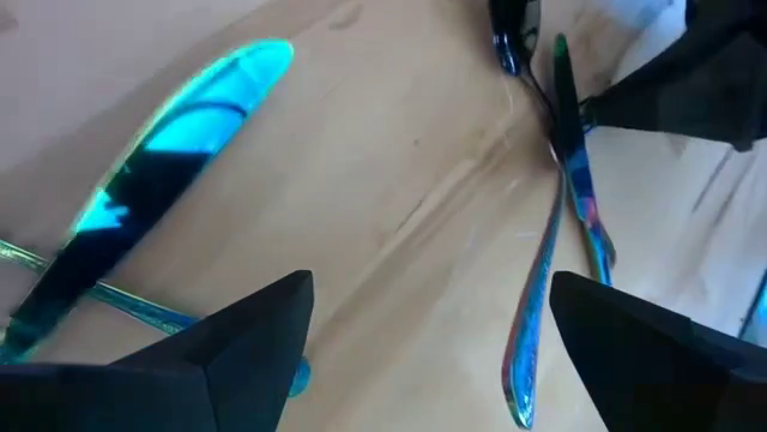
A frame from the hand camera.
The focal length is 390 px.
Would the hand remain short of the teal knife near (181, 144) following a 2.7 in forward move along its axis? No
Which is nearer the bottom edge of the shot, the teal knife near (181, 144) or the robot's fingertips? The robot's fingertips
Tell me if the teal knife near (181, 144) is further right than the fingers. No
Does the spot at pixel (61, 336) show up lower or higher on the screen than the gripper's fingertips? Lower
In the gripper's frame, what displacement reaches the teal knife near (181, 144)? Left by 3.0 in, up by 1.4 in and forward by 1.1 in
